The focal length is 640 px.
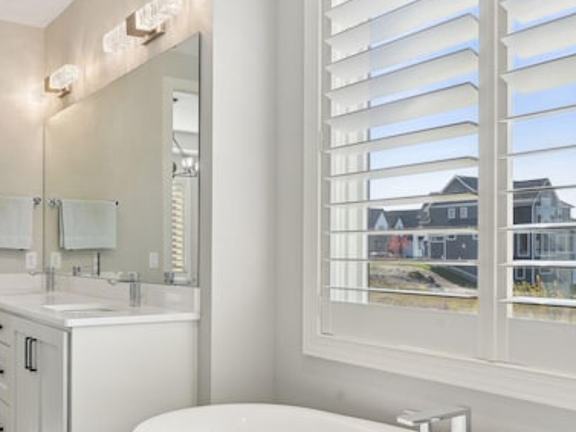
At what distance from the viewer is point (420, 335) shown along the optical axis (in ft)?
7.03

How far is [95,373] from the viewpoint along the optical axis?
2.22 m

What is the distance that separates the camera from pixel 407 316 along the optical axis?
2.20 metres

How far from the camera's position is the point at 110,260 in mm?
3218

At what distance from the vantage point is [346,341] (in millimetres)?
2339

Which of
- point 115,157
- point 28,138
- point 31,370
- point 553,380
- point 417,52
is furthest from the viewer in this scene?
point 28,138

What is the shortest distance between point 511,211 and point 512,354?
1.34ft

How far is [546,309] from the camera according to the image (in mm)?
1858

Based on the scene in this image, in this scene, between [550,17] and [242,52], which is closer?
[550,17]

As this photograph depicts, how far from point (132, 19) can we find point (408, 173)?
1607 mm

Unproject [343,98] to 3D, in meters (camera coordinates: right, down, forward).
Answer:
(0.19, -0.42, 2.35)

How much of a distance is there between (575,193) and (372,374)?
918 millimetres

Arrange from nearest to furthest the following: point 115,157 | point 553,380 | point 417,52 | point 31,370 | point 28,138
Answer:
point 553,380 → point 417,52 → point 31,370 → point 115,157 → point 28,138

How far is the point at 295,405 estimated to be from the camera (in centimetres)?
257

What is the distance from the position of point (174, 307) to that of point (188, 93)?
2.95ft

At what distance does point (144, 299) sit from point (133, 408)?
0.65 m

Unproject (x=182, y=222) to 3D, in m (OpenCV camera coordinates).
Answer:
(-0.45, 0.03, 2.67)

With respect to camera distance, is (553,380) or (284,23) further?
(284,23)

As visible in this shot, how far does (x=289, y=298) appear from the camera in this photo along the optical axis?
8.55 ft

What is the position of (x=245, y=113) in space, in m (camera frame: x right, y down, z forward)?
(-0.18, -0.42, 2.63)

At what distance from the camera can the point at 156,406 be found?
2383mm

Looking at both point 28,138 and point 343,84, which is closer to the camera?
point 343,84

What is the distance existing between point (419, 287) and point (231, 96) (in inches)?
41.7
